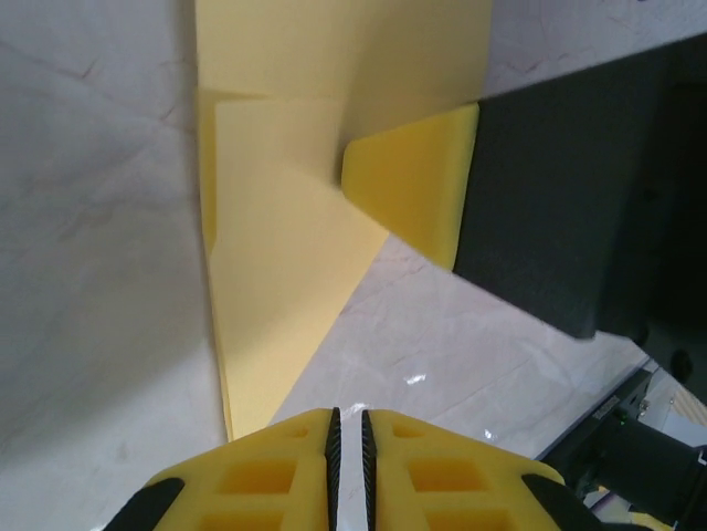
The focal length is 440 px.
The camera sees the paper at (276,266) at a depth of 0.113 meters.
Subtracting the depth of the spot at pixel (539,486) from that of the spot at pixel (200,63) gives 0.028 meters.
The camera is separated from the spot at pixel (481,117) by 0.085 meters.
The distance between the lens and the spot at pixel (502,379) is 0.224 meters.
Between the spot at pixel (86,238) and the spot at pixel (537,415), the one closer to the camera is the spot at pixel (86,238).
